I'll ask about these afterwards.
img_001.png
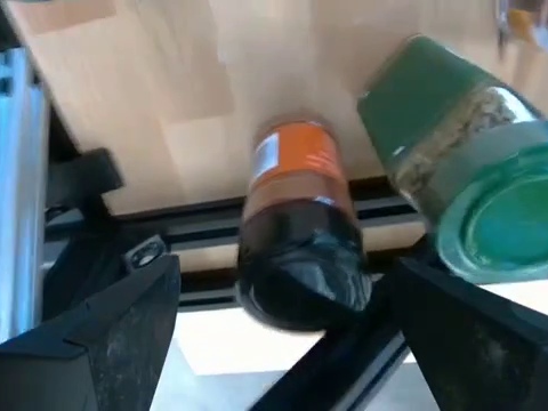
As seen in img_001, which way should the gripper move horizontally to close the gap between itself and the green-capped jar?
right
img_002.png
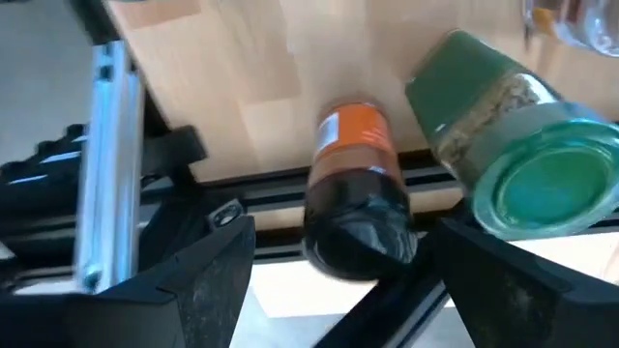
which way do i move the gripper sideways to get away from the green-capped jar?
left
